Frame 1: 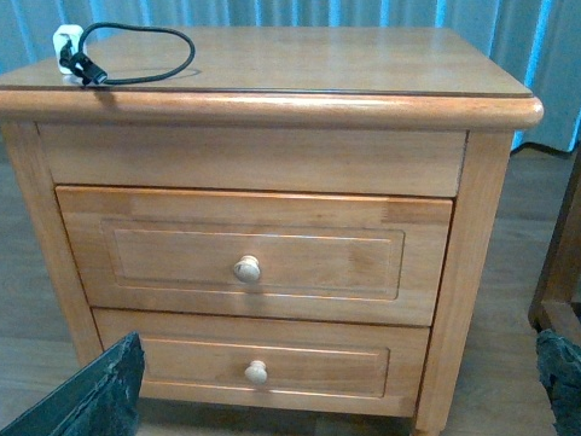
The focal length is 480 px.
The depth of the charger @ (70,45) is forty-one centimetres.
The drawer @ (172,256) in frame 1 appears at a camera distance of forty-nine centimetres.
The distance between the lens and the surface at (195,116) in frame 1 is forty centimetres.
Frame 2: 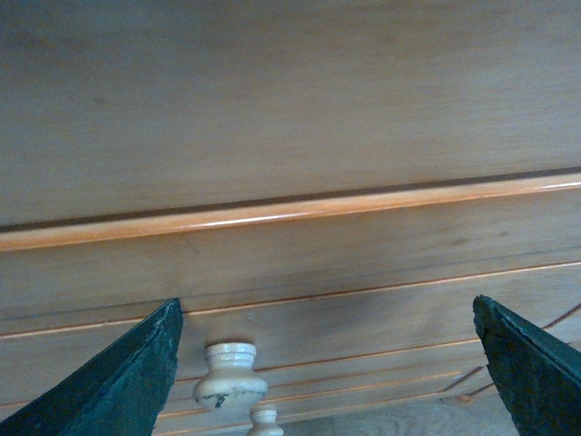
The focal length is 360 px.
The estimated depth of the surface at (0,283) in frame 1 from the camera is one hundred three centimetres.
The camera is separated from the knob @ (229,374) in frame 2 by eleven centimetres.
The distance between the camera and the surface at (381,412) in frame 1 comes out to fifty-eight centimetres.
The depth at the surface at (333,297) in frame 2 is eleven centimetres.
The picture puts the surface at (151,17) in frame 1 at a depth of one hundred sixty-seven centimetres.
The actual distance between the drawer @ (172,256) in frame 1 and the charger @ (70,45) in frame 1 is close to twenty-one centimetres.
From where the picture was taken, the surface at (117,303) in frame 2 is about nine centimetres away.
